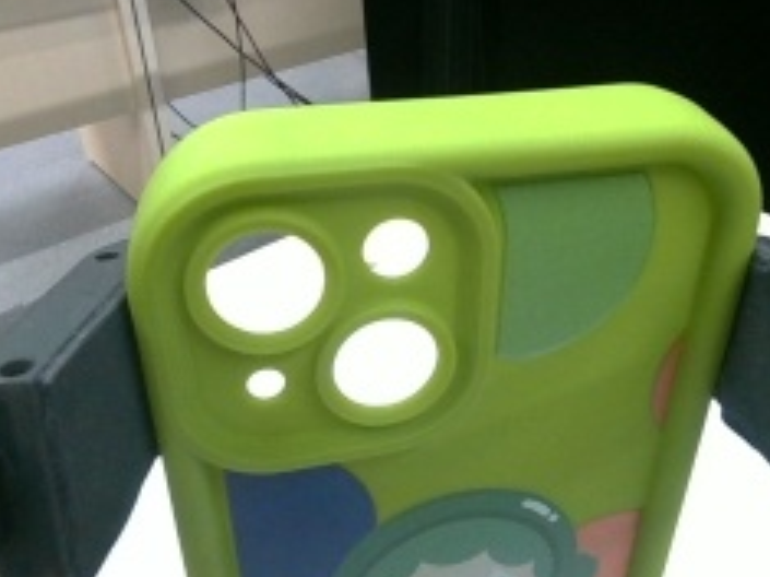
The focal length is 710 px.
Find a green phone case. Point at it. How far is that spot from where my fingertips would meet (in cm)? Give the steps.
Where the fingertips would meet: at (451, 271), depth: about 11.4 cm
Green phone case: at (443, 372), depth: about 8.8 cm
Ahead = object depth - fingertip depth = 8.8 - 11.4 = -2.6 cm
Right of the fingertips: about -0.3 cm
Down from the fingertips: about 1.1 cm
Total distance = sqrt(ahead^2 + right^2 + down^2) = sqrt((-2.6)^2 + (-0.3)^2 + 1.1^2) = 2.8 cm
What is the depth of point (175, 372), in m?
0.08
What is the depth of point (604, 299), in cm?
9.0
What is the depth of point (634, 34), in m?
1.18
